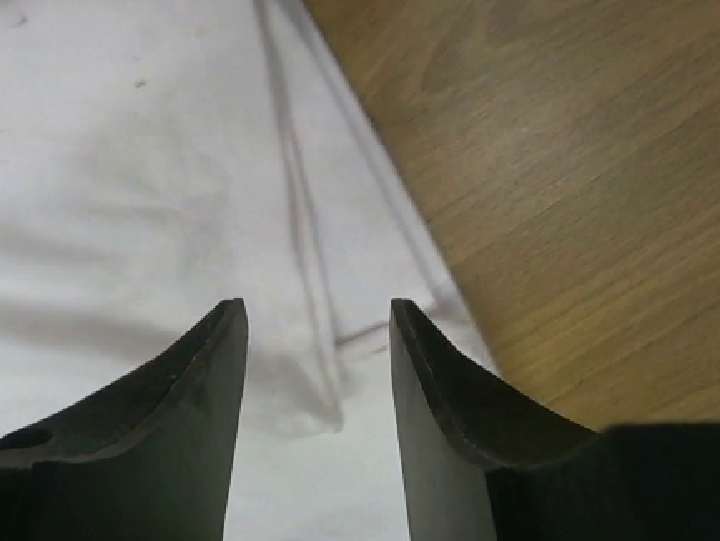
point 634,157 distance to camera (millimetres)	207
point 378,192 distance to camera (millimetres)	208
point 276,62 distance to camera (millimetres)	189
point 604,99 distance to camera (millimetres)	198
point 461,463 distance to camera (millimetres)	65
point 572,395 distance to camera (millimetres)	247
